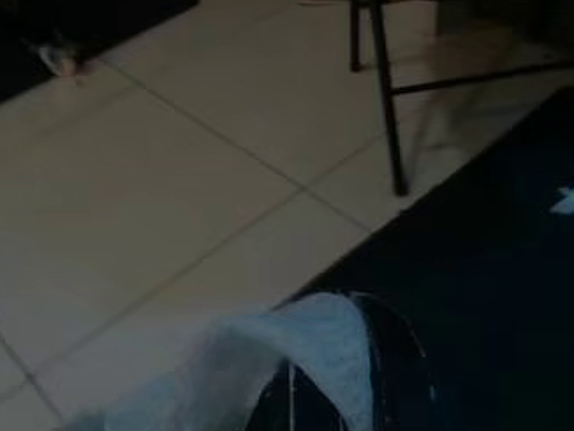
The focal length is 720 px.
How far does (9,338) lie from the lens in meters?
1.11

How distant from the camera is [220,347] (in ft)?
0.32

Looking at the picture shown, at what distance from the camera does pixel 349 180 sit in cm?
127.3

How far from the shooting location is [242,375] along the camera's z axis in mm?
93

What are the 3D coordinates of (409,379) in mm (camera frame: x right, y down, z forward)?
(14, 19, 81)

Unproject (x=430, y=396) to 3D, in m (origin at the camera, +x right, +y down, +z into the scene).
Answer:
(0.016, 0.020, 0.079)

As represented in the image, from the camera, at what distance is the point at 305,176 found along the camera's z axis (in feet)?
4.24

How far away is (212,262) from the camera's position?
1.17 metres

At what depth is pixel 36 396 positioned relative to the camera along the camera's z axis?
1026mm

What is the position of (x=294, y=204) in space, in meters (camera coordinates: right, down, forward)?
(0.014, -0.018, 1.239)

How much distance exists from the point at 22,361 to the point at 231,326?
106.6 cm

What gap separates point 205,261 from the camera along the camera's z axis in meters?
1.17

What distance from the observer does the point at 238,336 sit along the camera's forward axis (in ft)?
0.31
